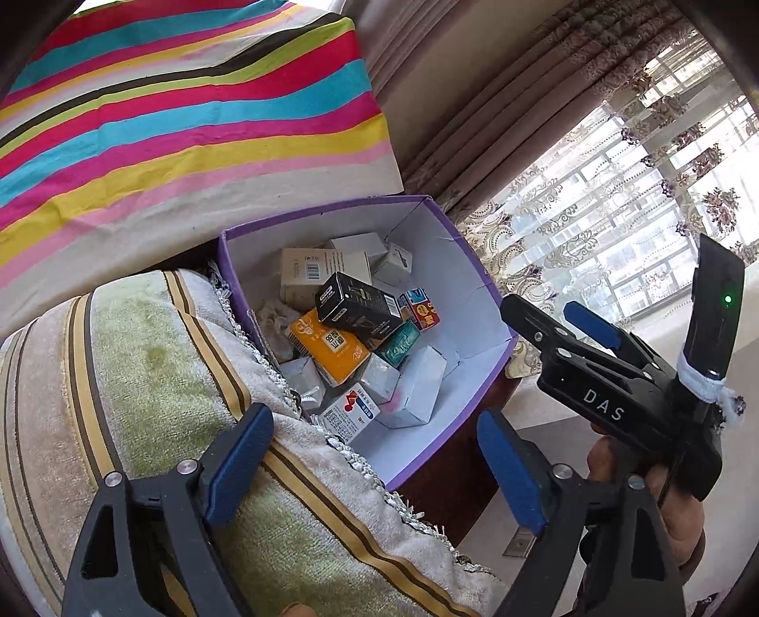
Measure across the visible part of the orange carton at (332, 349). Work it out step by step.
Real size ~ 7.3 cm
Opposite edges: (300, 317), (354, 372)
Size in pixels = sqrt((354 - 300)**2 + (372 - 317)**2) = 77 px
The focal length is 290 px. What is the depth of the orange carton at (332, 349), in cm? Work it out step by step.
Distance from the camera = focal length * real size / size in pixels = 290 * 7.3 / 77 = 27.5 cm
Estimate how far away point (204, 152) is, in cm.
21.4
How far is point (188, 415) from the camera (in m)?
0.08
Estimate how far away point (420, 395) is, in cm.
29.6
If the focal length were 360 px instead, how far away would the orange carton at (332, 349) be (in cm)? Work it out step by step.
Distance from the camera = focal length * real size / size in pixels = 360 * 7.3 / 77 = 34.1 cm
